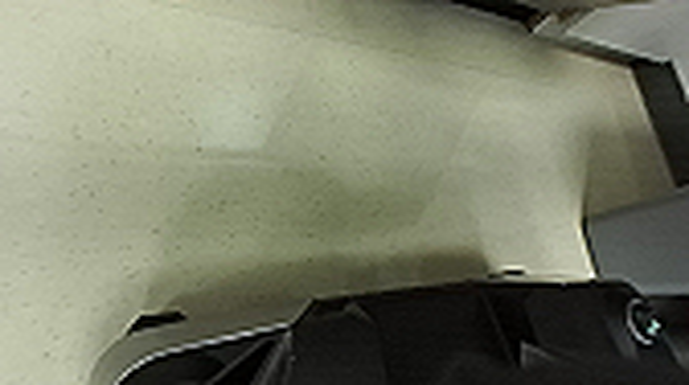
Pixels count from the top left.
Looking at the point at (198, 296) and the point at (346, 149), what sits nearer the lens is the point at (198, 296).
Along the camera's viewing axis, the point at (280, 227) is 64.4 centimeters out.
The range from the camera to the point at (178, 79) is 65.6 centimeters.
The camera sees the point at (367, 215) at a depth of 71.7 centimeters.
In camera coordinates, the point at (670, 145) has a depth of 120.4 centimeters.
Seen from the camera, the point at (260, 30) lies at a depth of 75.0 centimeters.
